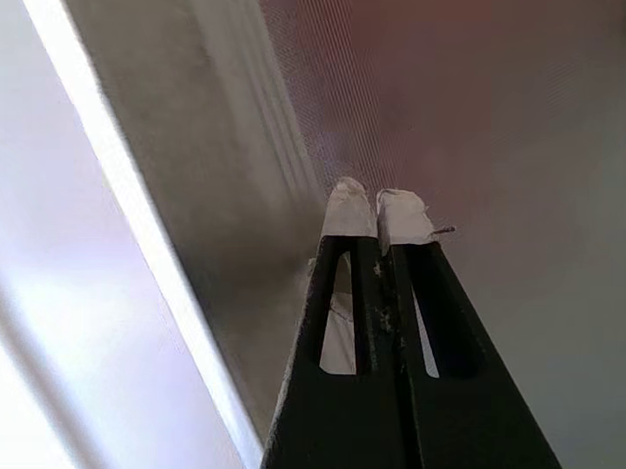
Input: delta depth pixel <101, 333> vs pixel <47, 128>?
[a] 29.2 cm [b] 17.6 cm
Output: b
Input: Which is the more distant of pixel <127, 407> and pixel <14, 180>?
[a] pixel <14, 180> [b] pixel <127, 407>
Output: b
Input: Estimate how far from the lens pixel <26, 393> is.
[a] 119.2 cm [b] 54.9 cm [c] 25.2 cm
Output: a
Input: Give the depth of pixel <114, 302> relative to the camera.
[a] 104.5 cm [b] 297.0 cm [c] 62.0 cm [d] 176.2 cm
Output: a
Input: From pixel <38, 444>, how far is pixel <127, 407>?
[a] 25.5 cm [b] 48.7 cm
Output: a
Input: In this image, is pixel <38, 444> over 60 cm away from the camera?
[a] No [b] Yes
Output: b
